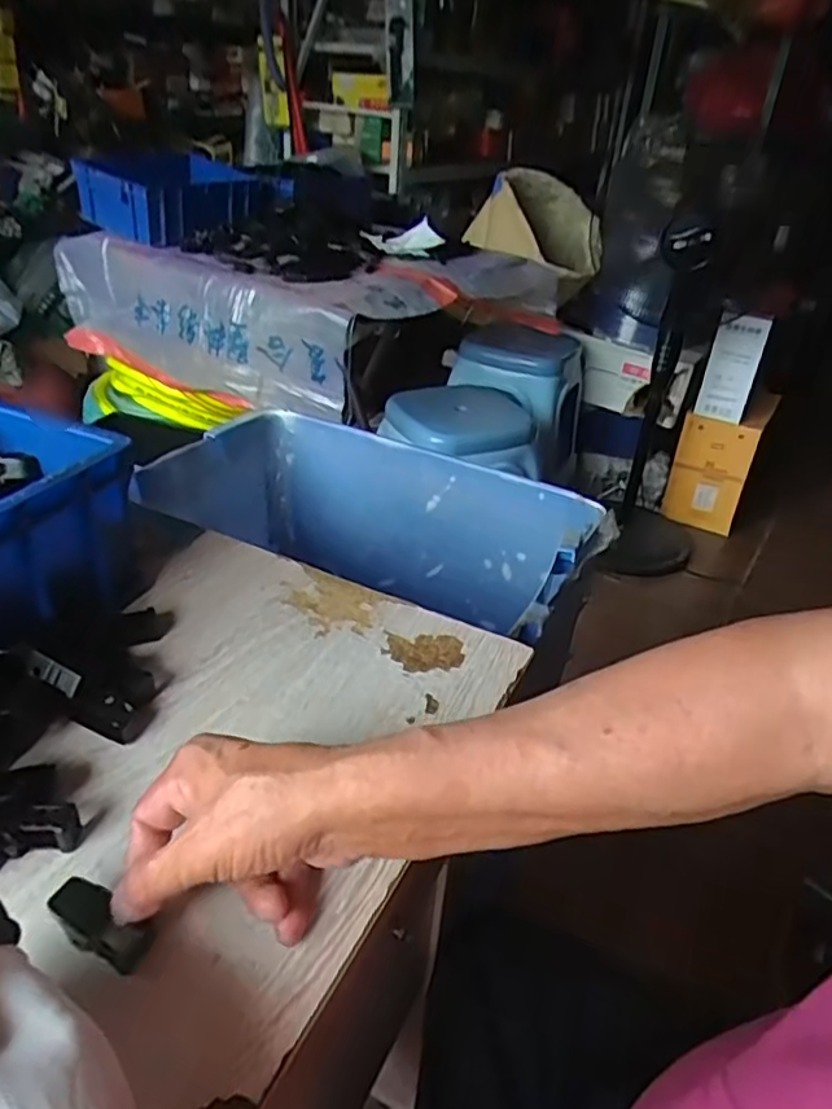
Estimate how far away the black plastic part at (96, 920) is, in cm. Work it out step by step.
Opposite edges: (55, 891), (143, 957)
Real span ~ 5.2 cm
Span in pixels = sqrt((143 - 55)**2 + (957 - 891)**2) = 110 px
Focal length ~ 730 px
Distance from the camera = focal length * real span / span in pixels = 730 * 5.2 / 110 = 34.5 cm
